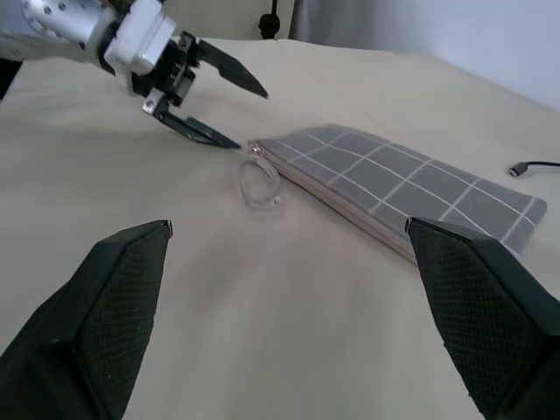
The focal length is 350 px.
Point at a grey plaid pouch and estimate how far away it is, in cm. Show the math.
Pixel: (374, 179)
Edges: (251, 142), (521, 247)
Apparent size = sqrt((521 - 251)^2 + (247 - 142)^2) = 290 px
Real size: about 23.8 cm
Distance = focal length * real size / apparent size = 350 * 23.8 / 290 = 28.7 cm
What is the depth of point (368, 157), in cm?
31.0
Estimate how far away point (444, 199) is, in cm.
27.2
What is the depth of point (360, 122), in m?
0.44
